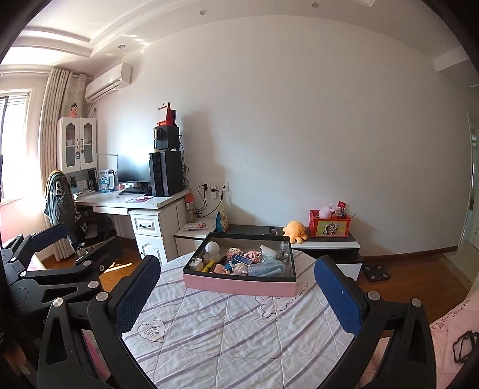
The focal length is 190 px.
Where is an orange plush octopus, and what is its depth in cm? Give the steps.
Position in the image: (295, 231)
Endpoints: (287, 223), (304, 241)
Apparent size = sqrt((304 - 287)^2 + (241 - 223)^2) = 25 px
True size: about 18.5 cm
Distance = focal length * true size / apparent size = 190 * 18.5 / 25 = 140.6 cm
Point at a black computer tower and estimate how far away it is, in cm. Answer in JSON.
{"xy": [167, 173], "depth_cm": 139.4}
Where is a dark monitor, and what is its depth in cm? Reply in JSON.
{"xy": [134, 166], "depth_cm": 163.9}
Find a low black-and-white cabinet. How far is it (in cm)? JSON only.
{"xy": [329, 244], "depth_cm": 124.6}
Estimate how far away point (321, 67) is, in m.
1.205
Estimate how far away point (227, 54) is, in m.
1.344
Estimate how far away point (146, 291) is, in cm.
9.1
